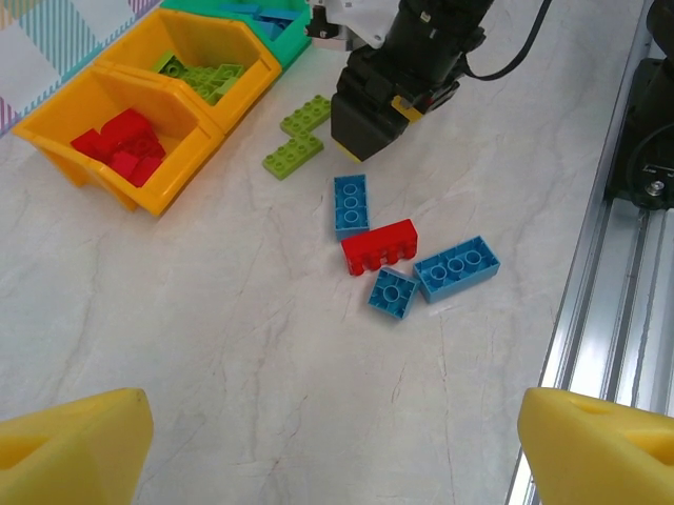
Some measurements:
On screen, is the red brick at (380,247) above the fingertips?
Yes
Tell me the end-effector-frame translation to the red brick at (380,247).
Right: 42 millimetres, down: 76 millimetres and forward: 247 millimetres
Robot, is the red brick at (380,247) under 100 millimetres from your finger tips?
No
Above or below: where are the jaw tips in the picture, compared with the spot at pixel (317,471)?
Above
